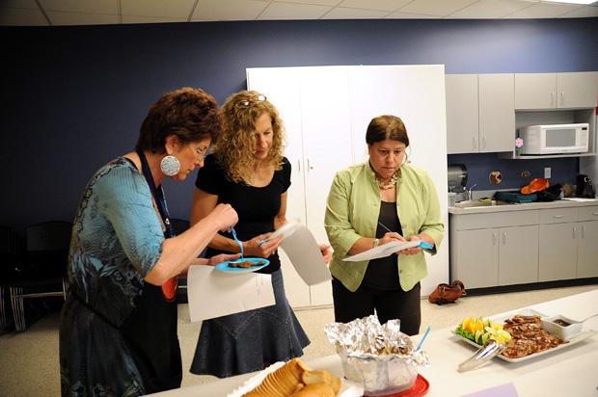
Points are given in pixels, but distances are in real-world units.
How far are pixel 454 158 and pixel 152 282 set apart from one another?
4.30 meters

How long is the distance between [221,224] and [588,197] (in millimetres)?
4813

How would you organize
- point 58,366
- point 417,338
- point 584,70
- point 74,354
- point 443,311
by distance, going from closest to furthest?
point 74,354 → point 417,338 → point 58,366 → point 443,311 → point 584,70

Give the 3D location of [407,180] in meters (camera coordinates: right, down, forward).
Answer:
(0.47, -0.08, 2.03)

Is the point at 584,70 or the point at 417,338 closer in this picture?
the point at 417,338

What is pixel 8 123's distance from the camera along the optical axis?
4.32m

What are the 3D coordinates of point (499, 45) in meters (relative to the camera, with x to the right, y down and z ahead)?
(2.13, -1.62, 4.93)

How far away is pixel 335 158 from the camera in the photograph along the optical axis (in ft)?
13.7

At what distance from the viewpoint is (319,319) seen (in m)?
4.00

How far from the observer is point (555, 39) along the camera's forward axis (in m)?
5.02

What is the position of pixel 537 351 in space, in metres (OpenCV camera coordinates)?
(0.70, 0.45, 1.36)

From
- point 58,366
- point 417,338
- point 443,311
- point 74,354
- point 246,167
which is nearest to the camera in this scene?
point 74,354

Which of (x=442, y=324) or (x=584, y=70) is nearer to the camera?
(x=442, y=324)

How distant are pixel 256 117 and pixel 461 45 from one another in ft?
12.4

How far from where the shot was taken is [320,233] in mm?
4215

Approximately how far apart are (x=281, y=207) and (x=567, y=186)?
4.21m

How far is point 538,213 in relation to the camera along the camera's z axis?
14.6 feet

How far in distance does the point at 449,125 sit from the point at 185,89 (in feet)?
12.2

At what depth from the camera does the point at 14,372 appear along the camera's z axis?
3.24 metres

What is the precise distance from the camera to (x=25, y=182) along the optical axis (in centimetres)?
438

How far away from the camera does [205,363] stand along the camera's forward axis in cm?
171

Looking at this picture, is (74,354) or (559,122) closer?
(74,354)

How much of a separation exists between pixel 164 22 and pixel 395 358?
4.11 metres
